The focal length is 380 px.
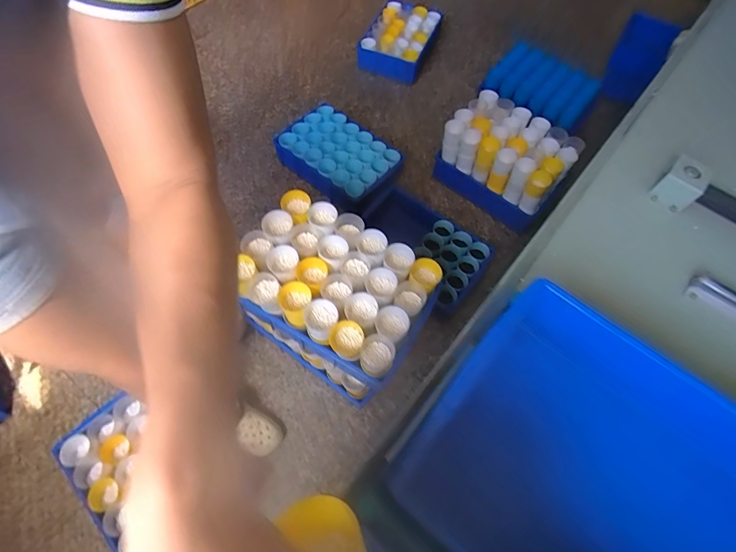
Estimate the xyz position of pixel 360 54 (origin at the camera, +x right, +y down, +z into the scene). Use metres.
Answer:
(-0.030, -0.880, 1.527)

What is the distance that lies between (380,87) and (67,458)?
1.54m

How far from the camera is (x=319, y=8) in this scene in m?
1.79

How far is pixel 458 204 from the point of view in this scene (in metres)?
1.31

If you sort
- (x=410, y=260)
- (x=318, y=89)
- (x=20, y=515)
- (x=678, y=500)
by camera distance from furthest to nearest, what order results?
(x=318, y=89) > (x=20, y=515) > (x=410, y=260) > (x=678, y=500)

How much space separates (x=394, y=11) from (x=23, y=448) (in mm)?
1897

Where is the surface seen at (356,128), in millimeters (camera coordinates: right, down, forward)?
(-39, -501, 1308)

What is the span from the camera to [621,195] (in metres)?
0.69

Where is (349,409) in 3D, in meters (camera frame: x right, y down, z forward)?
(-0.047, 0.350, 1.009)

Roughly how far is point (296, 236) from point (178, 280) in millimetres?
584

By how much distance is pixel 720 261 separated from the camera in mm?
602

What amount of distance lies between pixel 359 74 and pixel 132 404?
141.1 cm

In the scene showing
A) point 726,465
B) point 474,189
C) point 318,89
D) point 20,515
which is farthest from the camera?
point 318,89

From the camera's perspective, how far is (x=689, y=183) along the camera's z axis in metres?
0.59

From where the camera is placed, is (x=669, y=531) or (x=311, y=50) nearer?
(x=669, y=531)

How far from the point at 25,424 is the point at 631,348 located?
1.30 meters

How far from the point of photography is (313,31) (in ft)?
5.61

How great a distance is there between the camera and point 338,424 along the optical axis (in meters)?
1.00

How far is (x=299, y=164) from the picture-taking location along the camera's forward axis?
1292 mm

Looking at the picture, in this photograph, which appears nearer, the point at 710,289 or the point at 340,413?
the point at 710,289

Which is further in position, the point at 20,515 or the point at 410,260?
the point at 20,515

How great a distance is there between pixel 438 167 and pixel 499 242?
353mm

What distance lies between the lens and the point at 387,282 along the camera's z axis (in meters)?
0.77
